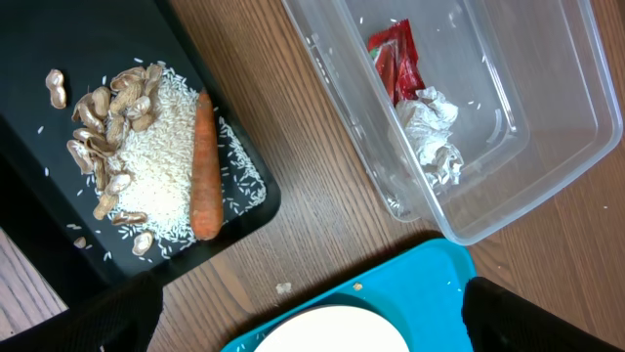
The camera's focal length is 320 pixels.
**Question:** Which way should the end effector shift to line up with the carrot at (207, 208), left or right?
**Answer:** Going by the photo, left.

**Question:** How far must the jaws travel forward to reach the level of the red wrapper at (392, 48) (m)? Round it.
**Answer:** The red wrapper at (392, 48) is 0.24 metres ahead.

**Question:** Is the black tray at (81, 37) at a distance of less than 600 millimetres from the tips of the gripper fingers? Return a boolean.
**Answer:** True

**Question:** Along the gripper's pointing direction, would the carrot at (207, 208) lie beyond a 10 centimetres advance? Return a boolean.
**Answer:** True

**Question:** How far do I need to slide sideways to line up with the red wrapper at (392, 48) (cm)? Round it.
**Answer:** Best guess: 7 centimetres right.

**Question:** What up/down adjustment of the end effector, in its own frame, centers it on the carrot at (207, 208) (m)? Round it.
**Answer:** It's 0.07 metres down.

